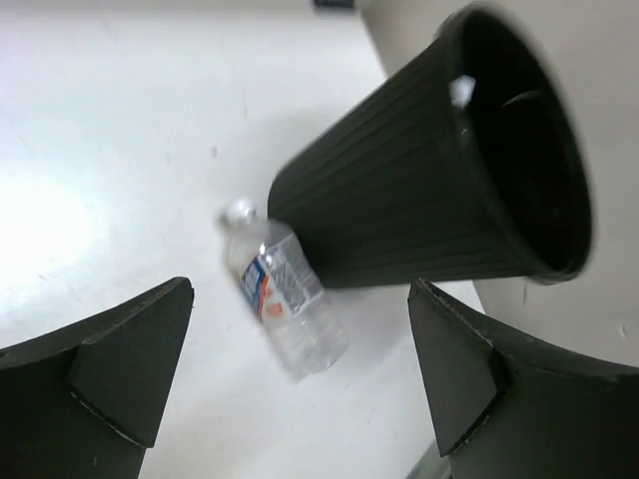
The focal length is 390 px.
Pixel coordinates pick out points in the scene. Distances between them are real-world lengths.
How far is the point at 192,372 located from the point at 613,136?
632mm

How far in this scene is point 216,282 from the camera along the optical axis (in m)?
0.414

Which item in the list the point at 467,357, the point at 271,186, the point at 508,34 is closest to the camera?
the point at 467,357

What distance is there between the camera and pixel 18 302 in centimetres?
30.8

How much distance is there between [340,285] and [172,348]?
331mm

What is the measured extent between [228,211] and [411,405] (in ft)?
1.225

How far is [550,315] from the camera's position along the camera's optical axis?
0.705 metres

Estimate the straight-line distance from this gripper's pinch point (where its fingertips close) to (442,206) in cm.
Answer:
15.8

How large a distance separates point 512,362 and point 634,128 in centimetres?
63.5

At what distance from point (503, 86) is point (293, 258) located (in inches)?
10.94

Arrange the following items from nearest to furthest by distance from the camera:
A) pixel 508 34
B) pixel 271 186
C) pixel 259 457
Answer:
pixel 508 34, pixel 259 457, pixel 271 186

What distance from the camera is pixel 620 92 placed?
0.525 m

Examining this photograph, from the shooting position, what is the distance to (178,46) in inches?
17.62

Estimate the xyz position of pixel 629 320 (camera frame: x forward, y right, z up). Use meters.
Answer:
(0.619, 0.507, -0.124)

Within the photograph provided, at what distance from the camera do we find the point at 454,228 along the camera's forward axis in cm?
27.2

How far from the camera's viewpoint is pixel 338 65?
0.620 meters

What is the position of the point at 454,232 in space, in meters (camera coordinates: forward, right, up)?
(0.274, 0.100, 0.008)

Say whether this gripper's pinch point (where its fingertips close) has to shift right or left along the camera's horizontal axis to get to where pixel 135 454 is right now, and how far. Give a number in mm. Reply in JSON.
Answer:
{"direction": "left", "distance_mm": 43}

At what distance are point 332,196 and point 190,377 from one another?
0.725 ft

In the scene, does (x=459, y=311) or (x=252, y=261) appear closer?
(x=459, y=311)

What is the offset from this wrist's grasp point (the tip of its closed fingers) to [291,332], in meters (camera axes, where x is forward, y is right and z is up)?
(0.295, -0.018, -0.085)

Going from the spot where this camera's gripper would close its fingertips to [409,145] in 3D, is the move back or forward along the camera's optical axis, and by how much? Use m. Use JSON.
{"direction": "forward", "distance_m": 0.126}

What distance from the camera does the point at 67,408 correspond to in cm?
7.6

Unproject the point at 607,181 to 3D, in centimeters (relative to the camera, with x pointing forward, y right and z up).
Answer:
(57.1, 43.6, 9.2)

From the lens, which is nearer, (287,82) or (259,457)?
(259,457)

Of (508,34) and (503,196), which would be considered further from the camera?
(503,196)

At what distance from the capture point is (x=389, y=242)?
32.5cm
